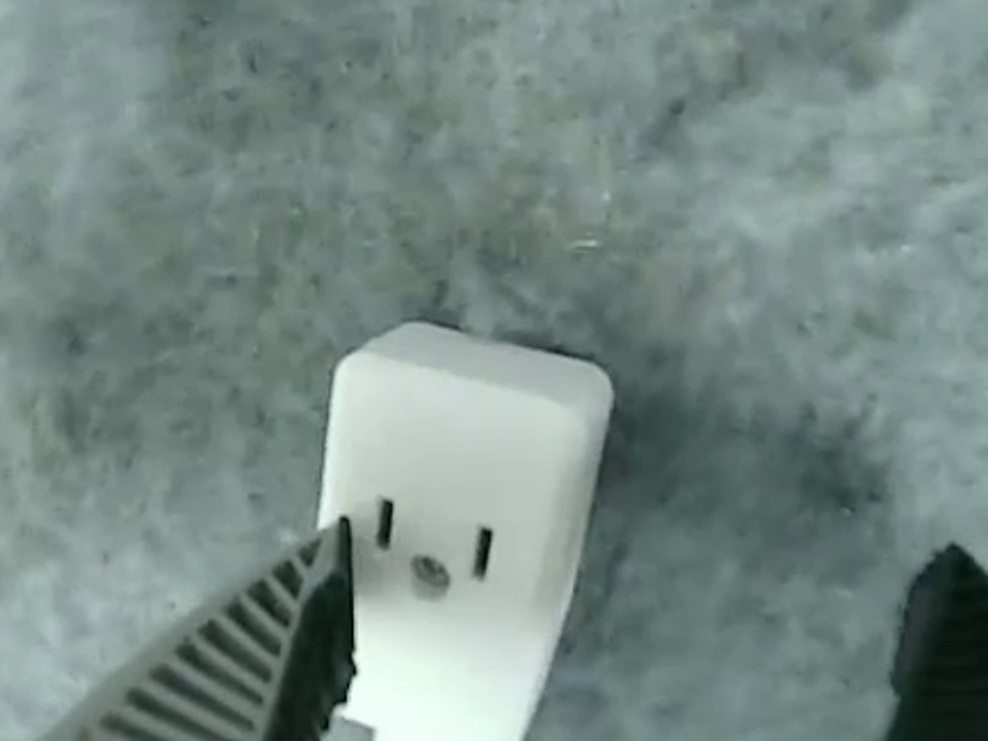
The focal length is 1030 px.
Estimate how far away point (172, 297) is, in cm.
14.6
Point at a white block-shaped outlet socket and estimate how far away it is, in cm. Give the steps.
Location: (464, 546)
Edge pixels: (355, 543), (573, 584)
Size in the image = √((573 − 355)² + (584 − 543)²) = 222 px
Actual size ≈ 2.8 cm
Distance from the camera = focal length × actual size ÷ size in the image = 1030 × 2.8 ÷ 222 = 13.0 cm
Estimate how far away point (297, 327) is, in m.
0.144
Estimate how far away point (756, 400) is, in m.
0.133
